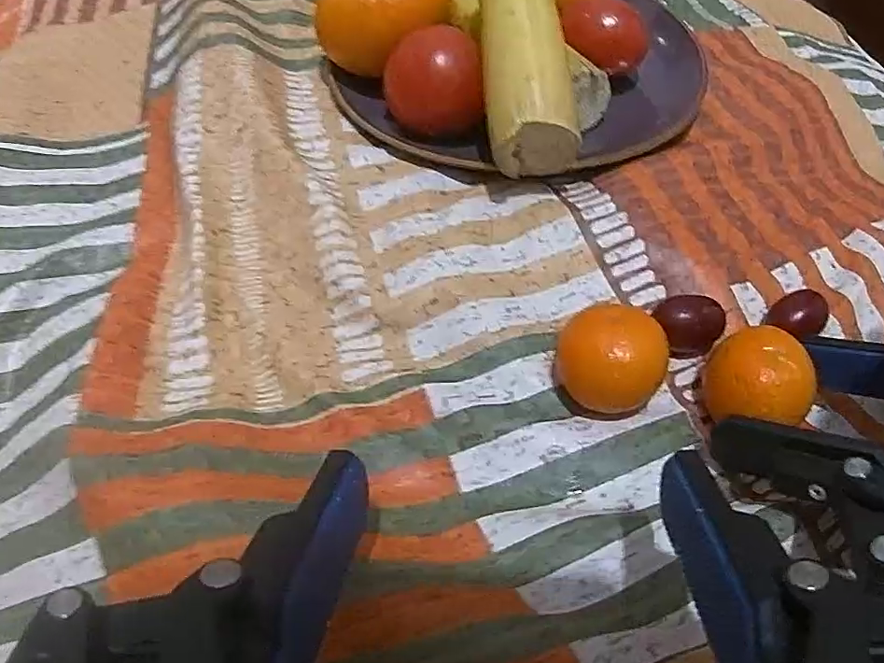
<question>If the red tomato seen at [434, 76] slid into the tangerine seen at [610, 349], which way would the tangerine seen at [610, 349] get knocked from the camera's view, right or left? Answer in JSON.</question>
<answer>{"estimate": "right"}</answer>
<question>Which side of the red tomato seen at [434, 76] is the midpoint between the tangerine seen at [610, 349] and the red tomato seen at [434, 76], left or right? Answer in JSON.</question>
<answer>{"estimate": "right"}</answer>
